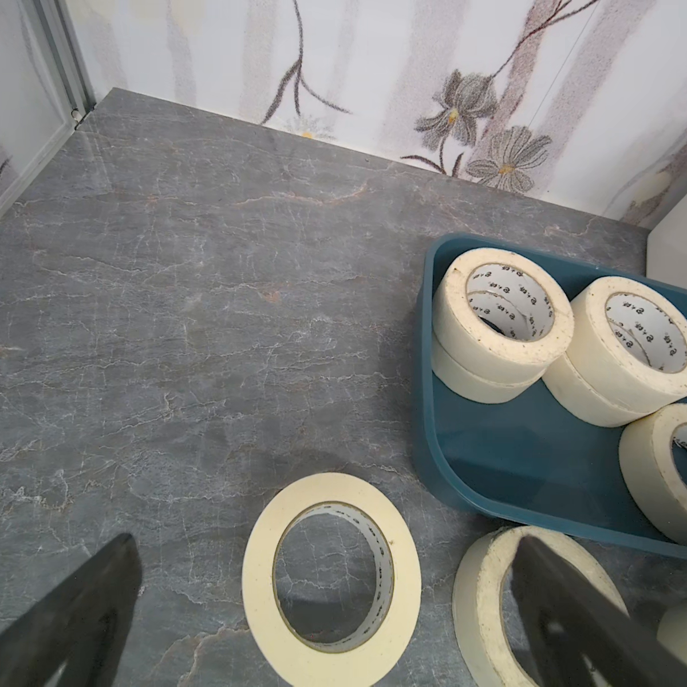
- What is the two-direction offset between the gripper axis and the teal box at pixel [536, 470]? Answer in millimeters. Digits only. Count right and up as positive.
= [+190, -163]
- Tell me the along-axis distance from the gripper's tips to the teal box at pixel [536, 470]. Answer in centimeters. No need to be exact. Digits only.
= 19
